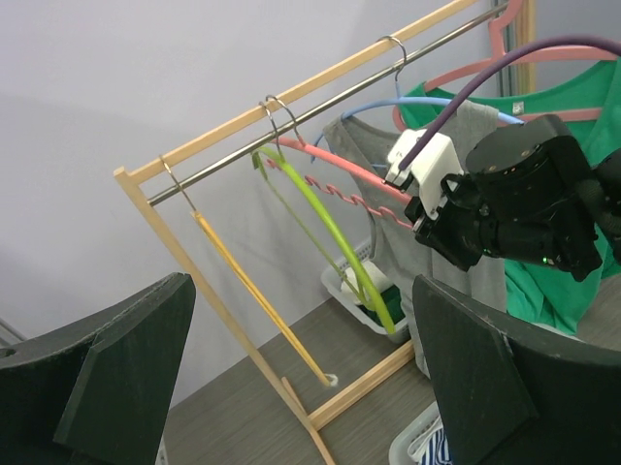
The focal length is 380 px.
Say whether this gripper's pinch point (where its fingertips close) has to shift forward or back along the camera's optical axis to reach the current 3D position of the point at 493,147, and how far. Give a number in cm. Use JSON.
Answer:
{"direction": "forward", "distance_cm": 12.5}

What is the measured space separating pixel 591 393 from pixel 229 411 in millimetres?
887

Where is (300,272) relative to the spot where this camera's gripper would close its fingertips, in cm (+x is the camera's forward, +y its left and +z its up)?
(76.6, 2.3, -7.3)

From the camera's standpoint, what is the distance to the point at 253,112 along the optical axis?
0.42m

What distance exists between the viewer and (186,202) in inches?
28.50

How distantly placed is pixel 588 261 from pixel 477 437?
0.841 ft

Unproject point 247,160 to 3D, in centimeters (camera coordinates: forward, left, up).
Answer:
(74.8, 12.5, 14.6)

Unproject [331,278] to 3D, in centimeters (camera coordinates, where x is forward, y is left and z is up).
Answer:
(90.7, -4.7, -10.4)

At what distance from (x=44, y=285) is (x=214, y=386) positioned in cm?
43.3

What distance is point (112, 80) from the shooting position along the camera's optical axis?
0.60 m

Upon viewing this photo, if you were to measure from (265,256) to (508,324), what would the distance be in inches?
30.57

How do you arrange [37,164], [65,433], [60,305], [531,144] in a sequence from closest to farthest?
[65,433]
[531,144]
[37,164]
[60,305]

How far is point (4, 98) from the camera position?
547 millimetres

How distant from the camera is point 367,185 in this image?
640 mm

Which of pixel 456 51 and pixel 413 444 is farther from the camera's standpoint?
pixel 456 51

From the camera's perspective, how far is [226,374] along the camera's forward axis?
0.92 metres

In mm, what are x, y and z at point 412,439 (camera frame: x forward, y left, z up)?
(559, -150, -303)

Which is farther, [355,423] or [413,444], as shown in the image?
[355,423]

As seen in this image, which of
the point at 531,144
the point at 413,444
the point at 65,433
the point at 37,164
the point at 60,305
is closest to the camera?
the point at 65,433

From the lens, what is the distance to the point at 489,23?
1.737 ft

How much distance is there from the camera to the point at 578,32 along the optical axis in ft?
2.43

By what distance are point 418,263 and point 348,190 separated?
0.28 metres

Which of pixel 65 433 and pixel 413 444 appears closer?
pixel 65 433

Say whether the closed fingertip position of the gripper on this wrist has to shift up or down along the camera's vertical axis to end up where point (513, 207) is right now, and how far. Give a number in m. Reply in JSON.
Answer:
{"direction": "up", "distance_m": 0.038}

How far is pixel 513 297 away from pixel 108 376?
2.475 ft

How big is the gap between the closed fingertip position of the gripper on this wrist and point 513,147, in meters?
0.20

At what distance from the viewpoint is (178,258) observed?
17.06 inches
